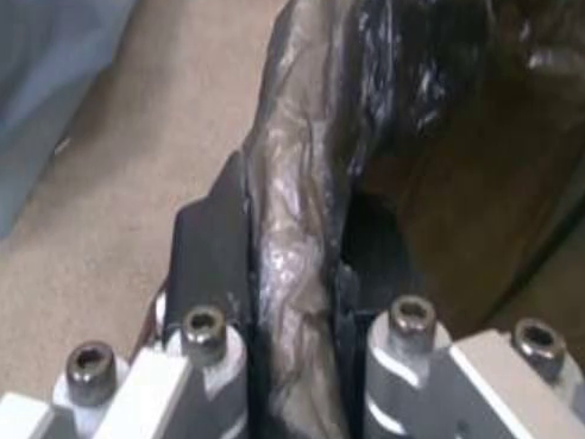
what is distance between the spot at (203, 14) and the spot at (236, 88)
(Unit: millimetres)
Roughly 139 millimetres.

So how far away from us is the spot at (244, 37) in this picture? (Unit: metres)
Roughly 0.79 metres.

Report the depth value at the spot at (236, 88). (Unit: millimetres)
Roughly 730 millimetres.

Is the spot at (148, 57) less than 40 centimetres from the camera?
No.

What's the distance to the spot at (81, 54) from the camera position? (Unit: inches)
Roughly 20 inches.

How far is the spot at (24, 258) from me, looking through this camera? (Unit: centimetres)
Roughly 58 centimetres.

